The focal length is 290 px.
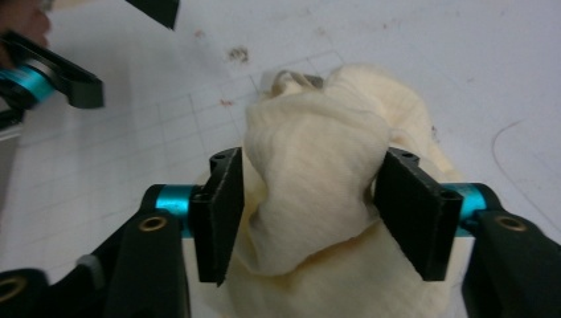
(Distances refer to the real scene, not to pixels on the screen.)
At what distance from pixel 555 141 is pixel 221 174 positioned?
0.635ft

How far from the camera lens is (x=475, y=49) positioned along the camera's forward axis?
21.6cm

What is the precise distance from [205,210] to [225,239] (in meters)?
0.014

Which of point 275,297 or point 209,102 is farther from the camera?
point 209,102

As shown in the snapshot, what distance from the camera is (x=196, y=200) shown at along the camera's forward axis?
0.071 meters

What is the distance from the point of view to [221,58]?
0.770 feet

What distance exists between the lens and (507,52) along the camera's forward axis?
0.693 ft

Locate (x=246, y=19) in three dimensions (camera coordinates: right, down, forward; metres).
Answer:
(-0.031, -0.129, 0.265)

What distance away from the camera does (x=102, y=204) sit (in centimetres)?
16.6

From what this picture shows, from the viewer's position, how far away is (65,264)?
5.81 inches

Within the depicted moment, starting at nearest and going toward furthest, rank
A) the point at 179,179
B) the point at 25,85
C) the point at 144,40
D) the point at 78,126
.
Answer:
the point at 25,85, the point at 179,179, the point at 78,126, the point at 144,40

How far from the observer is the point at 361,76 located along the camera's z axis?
0.514ft

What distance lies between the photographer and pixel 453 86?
0.641 feet

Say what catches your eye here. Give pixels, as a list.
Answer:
- cloth (311, 179)

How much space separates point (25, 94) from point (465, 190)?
167mm

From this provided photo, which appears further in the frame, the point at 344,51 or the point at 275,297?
the point at 344,51

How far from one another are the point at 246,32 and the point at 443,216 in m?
0.233

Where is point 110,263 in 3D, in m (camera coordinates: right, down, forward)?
(-0.039, 0.024, 0.065)
